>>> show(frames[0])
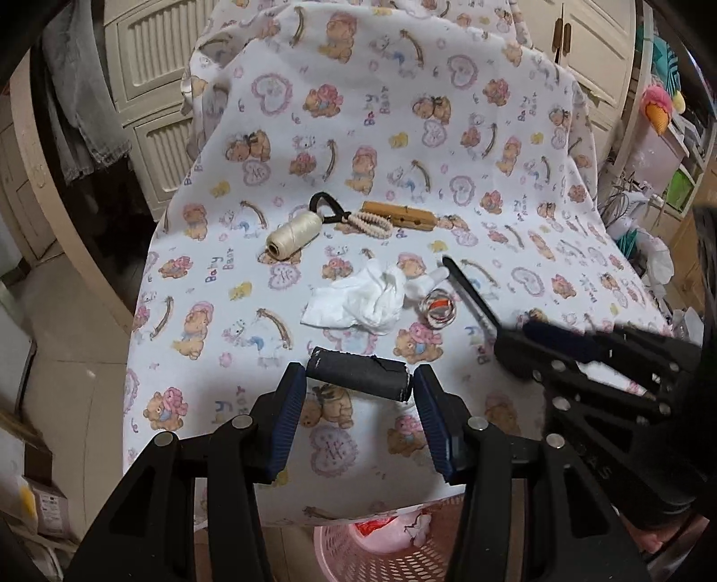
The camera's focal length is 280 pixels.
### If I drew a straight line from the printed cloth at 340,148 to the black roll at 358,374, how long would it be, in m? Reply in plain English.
I get 0.193 m.

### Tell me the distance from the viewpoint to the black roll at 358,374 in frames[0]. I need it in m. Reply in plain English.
Depth: 0.118 m.

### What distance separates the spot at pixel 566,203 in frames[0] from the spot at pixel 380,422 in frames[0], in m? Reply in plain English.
~0.383 m

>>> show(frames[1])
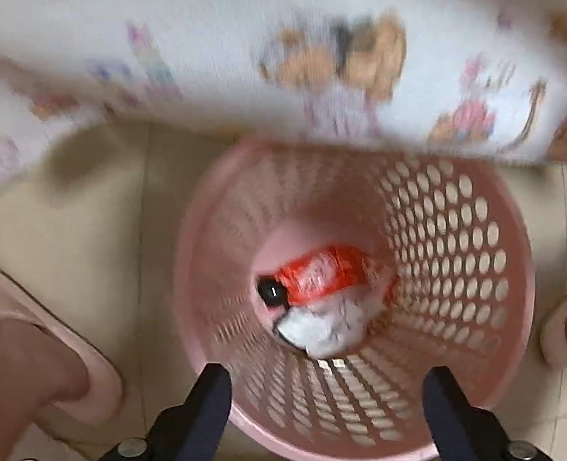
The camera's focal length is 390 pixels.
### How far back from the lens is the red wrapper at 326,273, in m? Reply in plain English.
Around 0.430 m.

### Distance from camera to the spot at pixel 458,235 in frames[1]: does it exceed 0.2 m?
Yep

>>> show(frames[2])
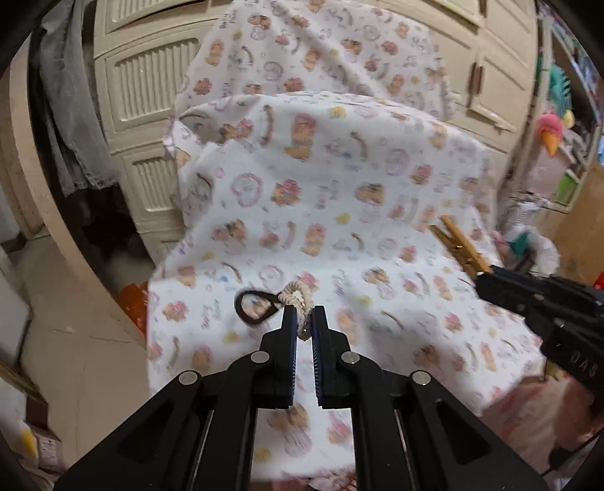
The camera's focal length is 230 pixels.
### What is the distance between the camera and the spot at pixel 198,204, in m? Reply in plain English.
0.234 m or so.

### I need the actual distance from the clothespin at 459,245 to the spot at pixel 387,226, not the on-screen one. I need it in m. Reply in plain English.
Estimated: 0.163 m.

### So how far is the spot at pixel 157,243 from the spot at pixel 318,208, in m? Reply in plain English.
About 0.535 m apart.

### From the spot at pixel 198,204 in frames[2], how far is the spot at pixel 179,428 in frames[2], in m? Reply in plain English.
It comes to 0.230 m.

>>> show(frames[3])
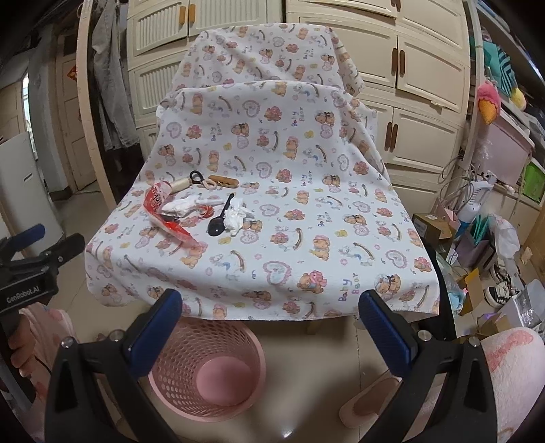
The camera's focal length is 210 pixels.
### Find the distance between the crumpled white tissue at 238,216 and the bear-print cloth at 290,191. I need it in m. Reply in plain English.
~0.126 m

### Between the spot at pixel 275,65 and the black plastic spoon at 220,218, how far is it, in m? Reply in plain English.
Somewhere around 0.449 m.

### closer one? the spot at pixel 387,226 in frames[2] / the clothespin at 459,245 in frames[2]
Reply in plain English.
I'd say the clothespin at 459,245 in frames[2].

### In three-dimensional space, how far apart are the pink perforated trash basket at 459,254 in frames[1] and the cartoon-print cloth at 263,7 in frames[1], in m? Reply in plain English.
Close to 0.287 m.

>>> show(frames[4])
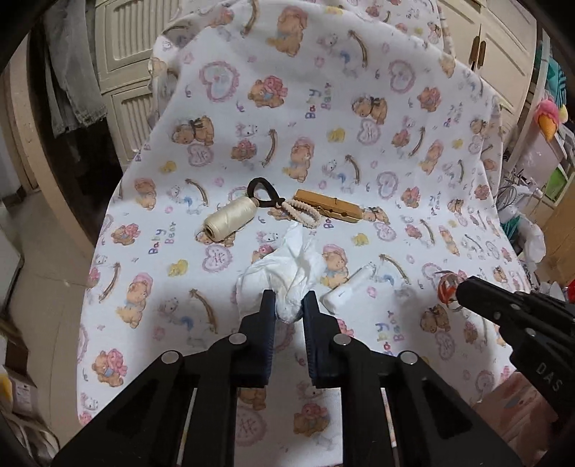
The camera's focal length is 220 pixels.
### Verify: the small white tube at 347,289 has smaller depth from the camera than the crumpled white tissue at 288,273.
Nope

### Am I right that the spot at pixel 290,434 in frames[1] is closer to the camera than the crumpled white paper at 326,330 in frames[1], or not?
Yep

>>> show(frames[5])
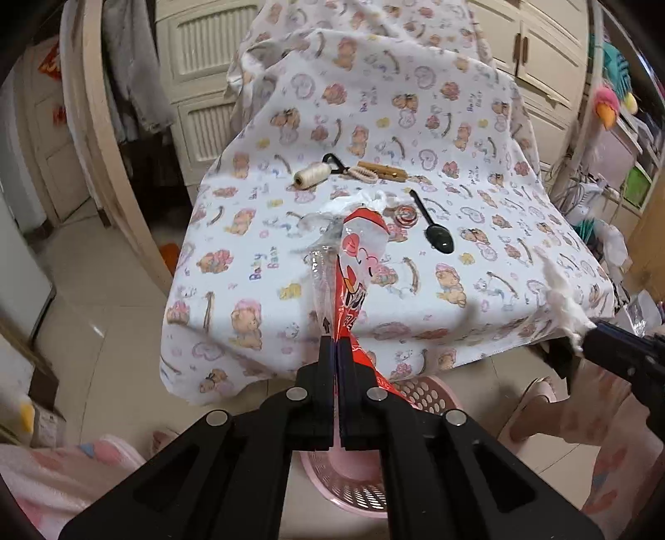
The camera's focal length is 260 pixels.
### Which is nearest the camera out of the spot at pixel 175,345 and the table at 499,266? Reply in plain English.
The spot at pixel 175,345, it seems.

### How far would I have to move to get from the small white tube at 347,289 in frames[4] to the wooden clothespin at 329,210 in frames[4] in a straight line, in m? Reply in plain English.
Roughly 0.086 m in a straight line.

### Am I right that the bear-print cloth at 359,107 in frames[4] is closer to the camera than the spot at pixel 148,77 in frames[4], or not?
Yep

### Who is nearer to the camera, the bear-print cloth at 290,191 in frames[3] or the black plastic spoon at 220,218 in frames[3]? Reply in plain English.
The black plastic spoon is closer to the camera.

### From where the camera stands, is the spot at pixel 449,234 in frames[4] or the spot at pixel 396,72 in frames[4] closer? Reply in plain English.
The spot at pixel 396,72 in frames[4], by the look of it.

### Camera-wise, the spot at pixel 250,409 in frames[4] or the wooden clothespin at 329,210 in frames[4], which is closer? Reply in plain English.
The spot at pixel 250,409 in frames[4], it seems.

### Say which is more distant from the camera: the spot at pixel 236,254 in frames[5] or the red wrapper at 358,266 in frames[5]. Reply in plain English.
The spot at pixel 236,254 in frames[5] is deeper.

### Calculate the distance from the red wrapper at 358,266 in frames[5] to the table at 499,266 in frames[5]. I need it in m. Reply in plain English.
That's roughly 0.172 m.

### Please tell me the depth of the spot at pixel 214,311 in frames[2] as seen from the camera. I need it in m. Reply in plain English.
Roughly 0.253 m.

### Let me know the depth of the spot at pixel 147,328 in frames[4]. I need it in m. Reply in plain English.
About 0.128 m.

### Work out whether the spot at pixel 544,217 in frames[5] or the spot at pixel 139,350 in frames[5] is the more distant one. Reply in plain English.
Probably the spot at pixel 139,350 in frames[5].

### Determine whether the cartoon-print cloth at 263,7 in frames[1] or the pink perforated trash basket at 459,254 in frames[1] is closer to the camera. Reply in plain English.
The cartoon-print cloth, by the look of it.

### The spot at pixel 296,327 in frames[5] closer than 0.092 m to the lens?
Nope

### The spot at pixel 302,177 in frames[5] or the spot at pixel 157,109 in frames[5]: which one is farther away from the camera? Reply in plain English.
The more distant is the spot at pixel 157,109 in frames[5].

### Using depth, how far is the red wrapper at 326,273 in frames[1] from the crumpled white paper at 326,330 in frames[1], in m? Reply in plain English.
Around 0.064 m, point to point.

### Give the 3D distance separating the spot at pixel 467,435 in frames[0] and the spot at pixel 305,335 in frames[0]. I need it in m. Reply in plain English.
It comes to 0.122 m.

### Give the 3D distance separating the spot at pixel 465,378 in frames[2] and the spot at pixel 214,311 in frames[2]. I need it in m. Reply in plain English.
The distance is about 0.316 m.

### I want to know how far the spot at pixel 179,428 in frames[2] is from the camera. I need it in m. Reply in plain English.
The spot at pixel 179,428 in frames[2] sits about 0.044 m away.

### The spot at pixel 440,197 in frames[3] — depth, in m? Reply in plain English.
Roughly 0.715 m from the viewpoint.

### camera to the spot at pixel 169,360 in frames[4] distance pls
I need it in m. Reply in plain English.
Maybe 0.064 m.

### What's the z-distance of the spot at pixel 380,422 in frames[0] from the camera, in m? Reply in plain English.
Roughly 0.137 m.

